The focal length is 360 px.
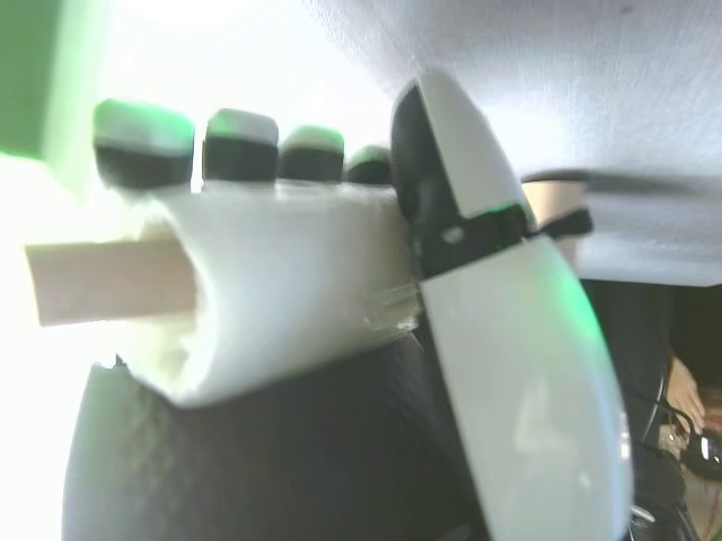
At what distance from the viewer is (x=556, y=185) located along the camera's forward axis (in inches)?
6.85

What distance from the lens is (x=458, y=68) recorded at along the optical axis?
0.345 ft

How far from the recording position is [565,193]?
0.572 ft
